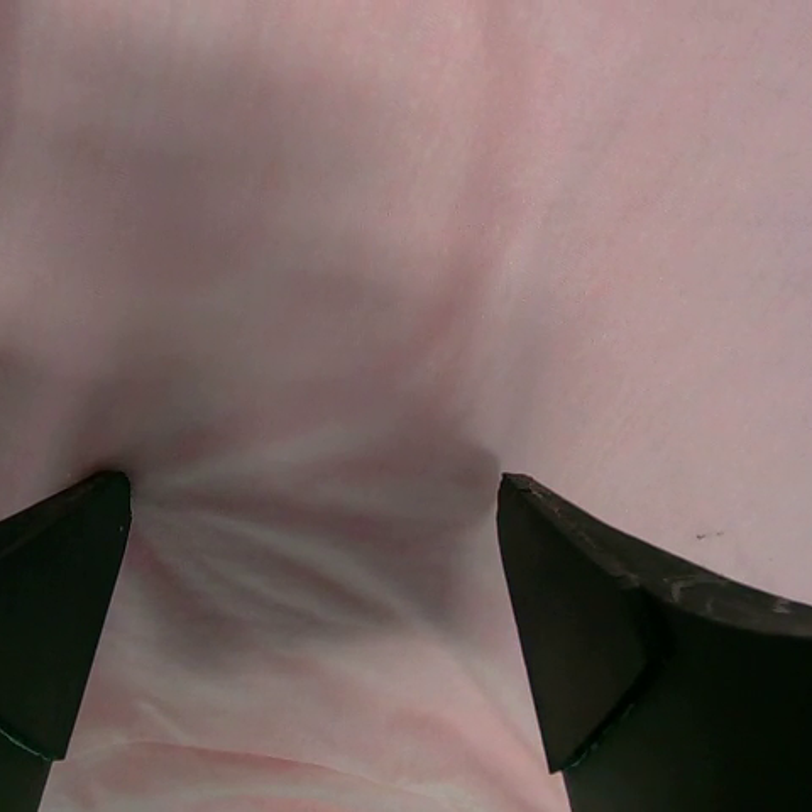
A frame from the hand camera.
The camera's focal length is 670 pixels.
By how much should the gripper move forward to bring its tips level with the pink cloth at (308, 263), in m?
0.03
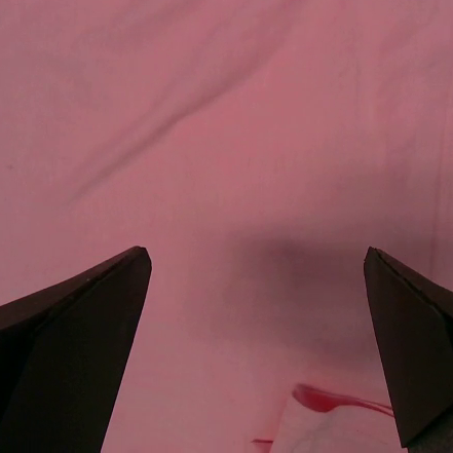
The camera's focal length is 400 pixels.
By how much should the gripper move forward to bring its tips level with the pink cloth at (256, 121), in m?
0.10
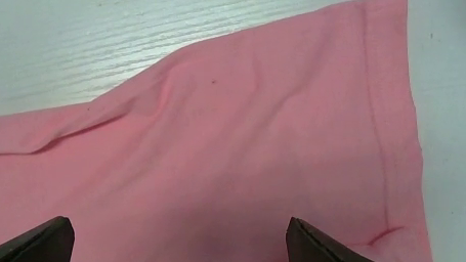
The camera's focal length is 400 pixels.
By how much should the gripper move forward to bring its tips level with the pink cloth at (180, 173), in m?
0.09
